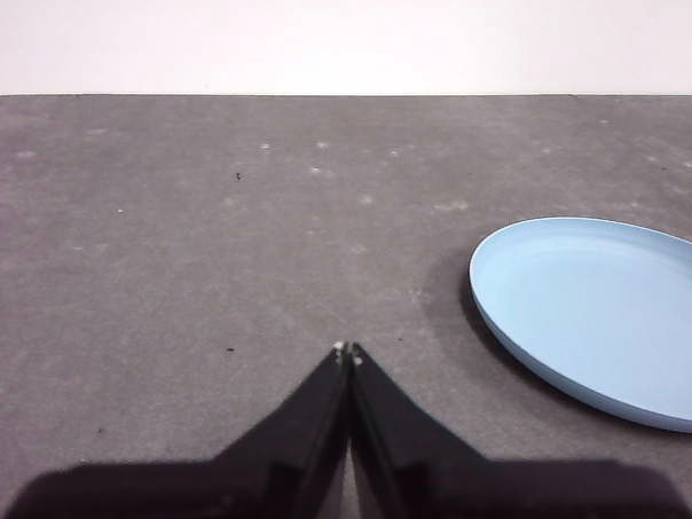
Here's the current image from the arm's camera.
nearer the camera? the point at (x=516, y=368) or the point at (x=87, y=1) Answer: The point at (x=516, y=368).
Would you say the point at (x=485, y=53) or the plate located at (x=603, y=308) is farther from the camera? Answer: The point at (x=485, y=53).
Estimate, in the real 3D scene, the distance from the point at (x=485, y=53) to the plate located at (x=603, y=308). Use cm. Answer: ~54.6 centimetres.
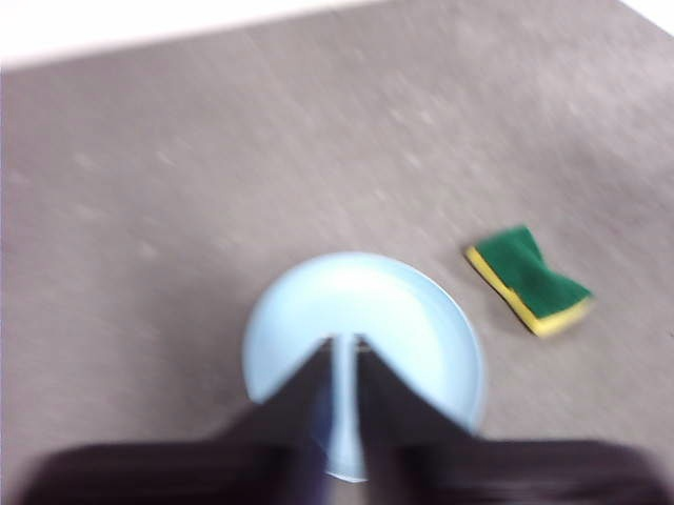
nearer the camera? the plate located at (x=421, y=315) or the point at (x=341, y=105) Answer: The plate located at (x=421, y=315).
Would you say the point at (x=39, y=362) or the sponge located at (x=530, y=279) is farther from the camera? Answer: The sponge located at (x=530, y=279).
Estimate, in the real 3D scene, the distance from the point at (x=341, y=105) to the sponge located at (x=530, y=279). Use cm. Answer: ~34.0 centimetres.
